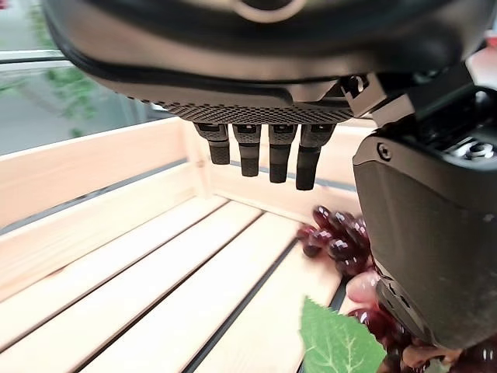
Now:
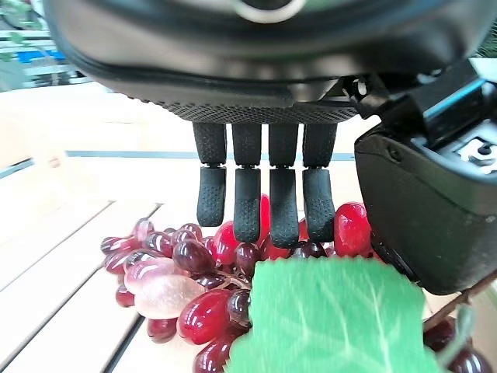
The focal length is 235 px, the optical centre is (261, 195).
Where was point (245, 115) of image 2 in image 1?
on the gripper
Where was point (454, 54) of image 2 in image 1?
on the gripper
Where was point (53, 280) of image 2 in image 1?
[180, 253]
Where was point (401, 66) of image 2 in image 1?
on the gripper
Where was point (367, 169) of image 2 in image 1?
on the gripper
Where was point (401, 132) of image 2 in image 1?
on the gripper
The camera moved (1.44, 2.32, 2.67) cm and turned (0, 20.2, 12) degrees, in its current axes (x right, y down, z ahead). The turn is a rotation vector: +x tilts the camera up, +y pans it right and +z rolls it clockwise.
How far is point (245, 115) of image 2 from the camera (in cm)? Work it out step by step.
Same point in image 1: it moves with the camera, so can't triangulate
Depth by eye: about 8.6 cm
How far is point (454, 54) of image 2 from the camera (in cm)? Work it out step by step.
Same point in image 1: it moves with the camera, so can't triangulate
Depth by eye: about 4.9 cm
